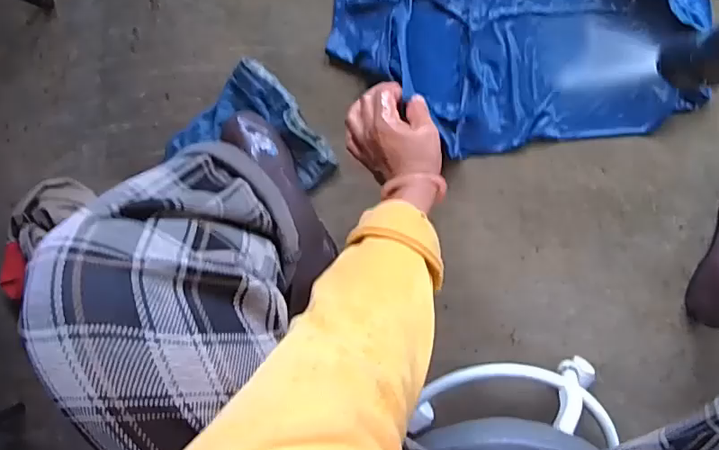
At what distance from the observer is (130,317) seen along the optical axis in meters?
0.29

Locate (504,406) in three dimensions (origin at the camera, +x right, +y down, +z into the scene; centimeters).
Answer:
(17.5, 23.6, 66.2)

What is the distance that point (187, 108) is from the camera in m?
0.76

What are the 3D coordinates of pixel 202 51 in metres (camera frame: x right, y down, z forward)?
(-0.232, -0.241, 0.747)

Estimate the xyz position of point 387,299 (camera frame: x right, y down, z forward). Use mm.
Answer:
(20, 57, 418)

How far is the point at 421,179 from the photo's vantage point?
53.8 centimetres

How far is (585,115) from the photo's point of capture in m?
0.64

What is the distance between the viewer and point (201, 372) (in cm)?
31.1

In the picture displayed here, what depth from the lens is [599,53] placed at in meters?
0.63

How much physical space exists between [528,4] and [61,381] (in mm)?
660

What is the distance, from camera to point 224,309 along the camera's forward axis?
0.35m

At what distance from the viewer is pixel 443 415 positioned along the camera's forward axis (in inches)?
28.08

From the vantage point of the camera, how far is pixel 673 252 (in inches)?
24.80

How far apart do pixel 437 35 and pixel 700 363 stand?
1.850 feet
